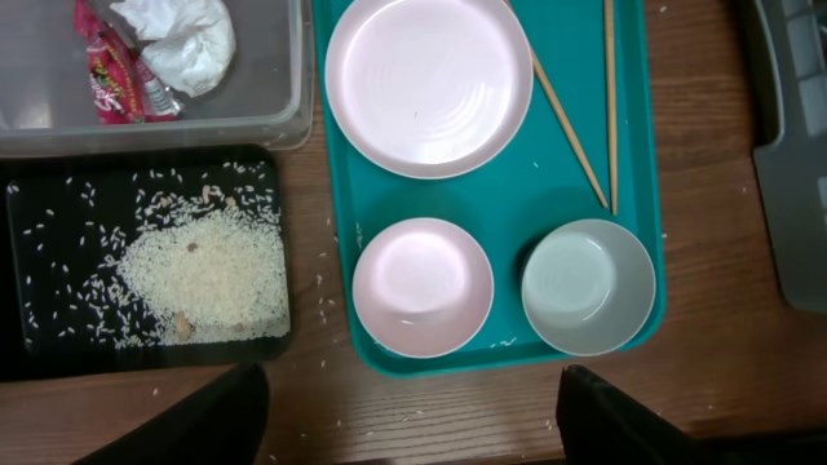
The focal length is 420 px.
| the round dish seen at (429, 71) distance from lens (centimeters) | 39 |
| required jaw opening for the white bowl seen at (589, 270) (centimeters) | 11 |
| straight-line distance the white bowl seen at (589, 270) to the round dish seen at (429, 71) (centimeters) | 24 |
